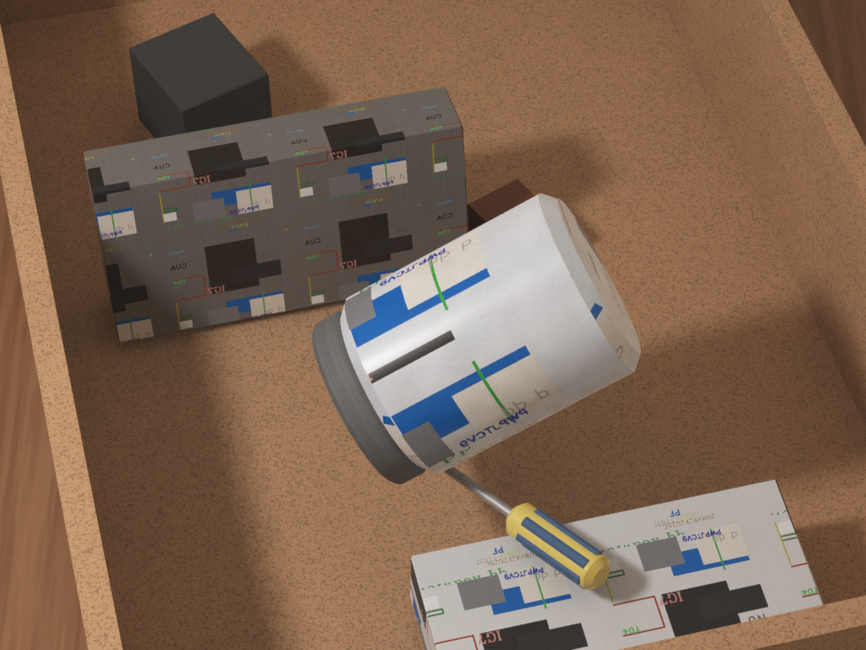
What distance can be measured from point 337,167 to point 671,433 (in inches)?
8.23

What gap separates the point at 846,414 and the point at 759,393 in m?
0.044

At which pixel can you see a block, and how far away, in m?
(197, 80), 1.265 m

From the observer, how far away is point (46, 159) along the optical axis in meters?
1.304

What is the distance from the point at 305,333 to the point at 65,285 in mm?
130

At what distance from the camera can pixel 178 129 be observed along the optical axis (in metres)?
1.268

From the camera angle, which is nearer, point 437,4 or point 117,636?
point 117,636

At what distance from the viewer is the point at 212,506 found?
1.145 m

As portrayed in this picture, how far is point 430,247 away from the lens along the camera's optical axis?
1.218 m

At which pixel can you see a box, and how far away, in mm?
(275, 211), 1180 mm

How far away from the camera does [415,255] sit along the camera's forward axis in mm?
1218

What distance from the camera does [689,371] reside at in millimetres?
1197

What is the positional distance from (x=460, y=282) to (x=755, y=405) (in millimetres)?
222

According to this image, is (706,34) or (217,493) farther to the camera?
(706,34)

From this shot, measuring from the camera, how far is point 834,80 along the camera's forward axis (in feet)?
4.404

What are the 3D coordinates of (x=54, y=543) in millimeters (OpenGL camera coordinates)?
(-179, -104, -1135)

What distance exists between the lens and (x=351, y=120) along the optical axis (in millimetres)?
1184

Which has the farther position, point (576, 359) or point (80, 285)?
point (80, 285)

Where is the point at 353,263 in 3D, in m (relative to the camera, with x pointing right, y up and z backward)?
(-0.040, 0.031, -1.212)
